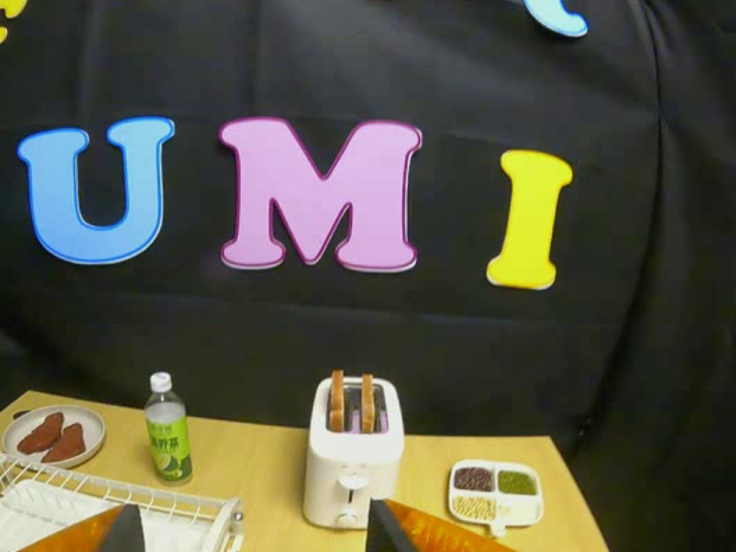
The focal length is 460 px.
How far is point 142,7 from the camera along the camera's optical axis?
25.99 inches

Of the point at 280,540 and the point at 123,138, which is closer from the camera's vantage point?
the point at 280,540

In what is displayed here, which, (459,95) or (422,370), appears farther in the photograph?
(422,370)

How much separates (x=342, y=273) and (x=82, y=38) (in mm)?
752

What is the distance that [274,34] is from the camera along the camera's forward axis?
0.712 meters

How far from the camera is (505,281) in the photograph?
871mm

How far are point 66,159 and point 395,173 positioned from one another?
0.618 m

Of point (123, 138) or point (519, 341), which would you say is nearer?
point (123, 138)

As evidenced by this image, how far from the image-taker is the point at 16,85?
25.66 inches

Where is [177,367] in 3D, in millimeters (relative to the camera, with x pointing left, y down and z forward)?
(377, 208, 833)

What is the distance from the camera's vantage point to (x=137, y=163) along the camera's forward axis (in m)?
0.731

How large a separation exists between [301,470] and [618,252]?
0.810 m

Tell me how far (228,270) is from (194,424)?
0.344 metres

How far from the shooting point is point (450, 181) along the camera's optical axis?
810 millimetres

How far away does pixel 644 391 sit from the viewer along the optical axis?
2.807ft

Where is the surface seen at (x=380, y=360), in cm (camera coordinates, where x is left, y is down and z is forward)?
(-2.8, 18.7, 87.5)

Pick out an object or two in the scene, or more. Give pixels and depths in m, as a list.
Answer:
- table [266,466]: 0.670 m
- dish rack [34,517]: 0.426 m

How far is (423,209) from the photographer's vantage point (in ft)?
2.680
